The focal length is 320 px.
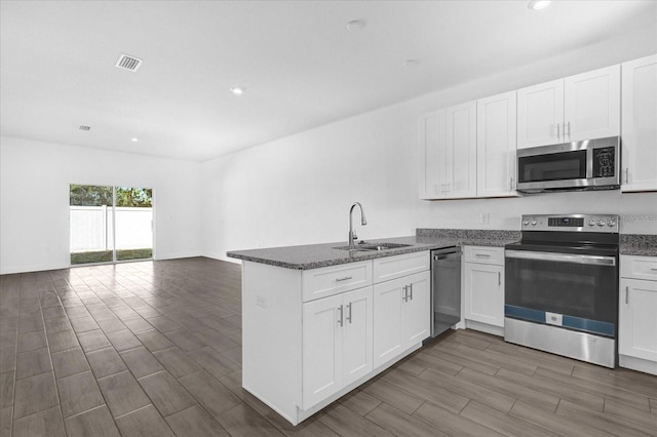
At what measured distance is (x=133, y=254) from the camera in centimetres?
814

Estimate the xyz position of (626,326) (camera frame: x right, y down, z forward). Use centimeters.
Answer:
(222, 81, 240)

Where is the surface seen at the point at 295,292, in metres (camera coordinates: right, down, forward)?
(-0.18, 0.41, 1.78)

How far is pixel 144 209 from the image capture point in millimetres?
8297

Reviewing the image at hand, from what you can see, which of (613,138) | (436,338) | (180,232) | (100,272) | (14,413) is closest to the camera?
(14,413)

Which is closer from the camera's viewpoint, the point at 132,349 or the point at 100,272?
the point at 132,349

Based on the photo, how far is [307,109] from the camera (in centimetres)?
473

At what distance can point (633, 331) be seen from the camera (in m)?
2.37

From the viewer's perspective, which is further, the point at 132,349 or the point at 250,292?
the point at 132,349

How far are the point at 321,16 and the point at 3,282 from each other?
6940 mm

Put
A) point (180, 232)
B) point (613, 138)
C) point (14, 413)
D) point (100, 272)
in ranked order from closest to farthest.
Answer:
point (14, 413), point (613, 138), point (100, 272), point (180, 232)

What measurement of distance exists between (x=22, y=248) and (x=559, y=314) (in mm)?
9004

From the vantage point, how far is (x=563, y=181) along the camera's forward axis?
2.78 m

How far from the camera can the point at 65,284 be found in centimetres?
545

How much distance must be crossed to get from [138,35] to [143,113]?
2394mm

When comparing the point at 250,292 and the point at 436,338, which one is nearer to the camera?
the point at 250,292

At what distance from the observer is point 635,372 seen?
2.40 metres

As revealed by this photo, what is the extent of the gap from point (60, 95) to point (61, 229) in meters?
4.04

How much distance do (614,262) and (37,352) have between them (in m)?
4.73

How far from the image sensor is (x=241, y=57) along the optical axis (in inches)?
127

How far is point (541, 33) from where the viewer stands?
2.78 m

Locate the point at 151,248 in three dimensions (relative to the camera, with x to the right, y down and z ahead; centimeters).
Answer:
(-462, 79, 840)

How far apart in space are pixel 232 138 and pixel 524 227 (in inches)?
210
